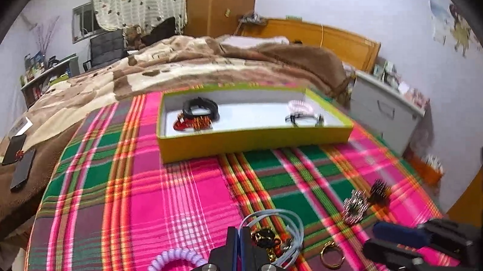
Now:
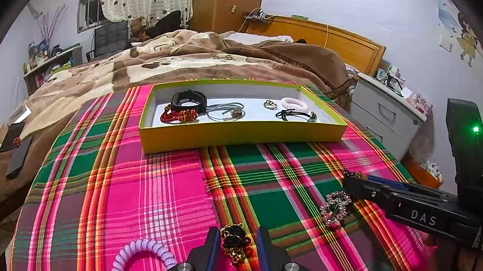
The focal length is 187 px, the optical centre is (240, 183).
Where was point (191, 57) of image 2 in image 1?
[190, 63]
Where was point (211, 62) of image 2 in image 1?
[211, 68]
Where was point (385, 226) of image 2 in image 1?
[395, 220]
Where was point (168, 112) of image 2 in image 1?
[181, 120]
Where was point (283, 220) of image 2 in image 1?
[306, 221]
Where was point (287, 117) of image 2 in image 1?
[296, 121]
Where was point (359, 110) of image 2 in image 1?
[359, 108]
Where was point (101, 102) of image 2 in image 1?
[107, 111]
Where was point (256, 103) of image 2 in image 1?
[264, 107]
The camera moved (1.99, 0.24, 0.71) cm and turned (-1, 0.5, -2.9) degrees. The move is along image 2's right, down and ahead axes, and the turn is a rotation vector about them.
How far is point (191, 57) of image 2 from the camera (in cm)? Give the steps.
Same point in image 1: (190, 63)
Lens distortion: too large to triangulate
Depth ≈ 78.9 cm
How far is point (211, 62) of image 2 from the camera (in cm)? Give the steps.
Same point in image 1: (211, 68)
Lens distortion: too large to triangulate
Depth ≈ 66.9 cm
